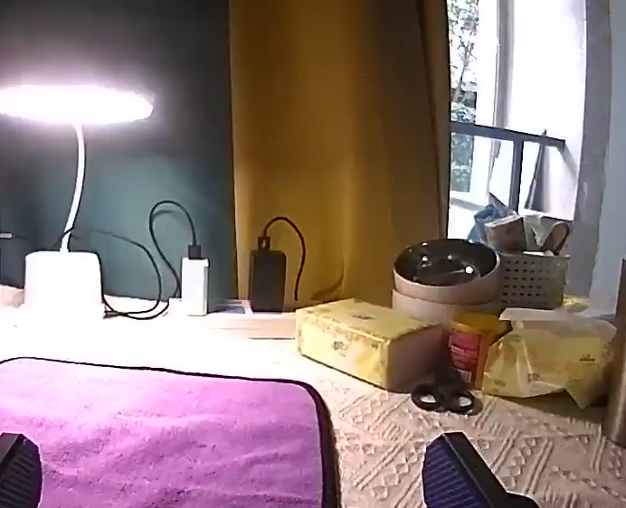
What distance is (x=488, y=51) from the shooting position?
8.062 ft

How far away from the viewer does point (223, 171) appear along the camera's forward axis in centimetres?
66.9

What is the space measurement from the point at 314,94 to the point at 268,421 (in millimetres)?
396

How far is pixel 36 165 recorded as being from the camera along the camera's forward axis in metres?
0.64

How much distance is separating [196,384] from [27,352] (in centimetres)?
18.0

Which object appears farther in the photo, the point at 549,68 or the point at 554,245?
the point at 549,68

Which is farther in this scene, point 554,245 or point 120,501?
point 554,245

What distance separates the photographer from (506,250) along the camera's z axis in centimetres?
62.5

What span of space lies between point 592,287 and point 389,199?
2.04 meters

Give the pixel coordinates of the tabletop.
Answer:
(418, 436)

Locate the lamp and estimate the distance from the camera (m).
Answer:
[65, 104], 0.474 m

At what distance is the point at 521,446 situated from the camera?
399 mm

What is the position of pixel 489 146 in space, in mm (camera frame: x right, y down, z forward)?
(835, -501, 2495)

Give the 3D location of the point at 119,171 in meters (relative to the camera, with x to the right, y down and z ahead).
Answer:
(-0.230, -0.102, 0.639)

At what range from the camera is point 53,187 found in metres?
0.65

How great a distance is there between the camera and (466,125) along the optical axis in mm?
2461

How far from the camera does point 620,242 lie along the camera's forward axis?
7.409 feet

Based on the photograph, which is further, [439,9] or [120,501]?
[439,9]

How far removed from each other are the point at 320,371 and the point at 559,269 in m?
0.31
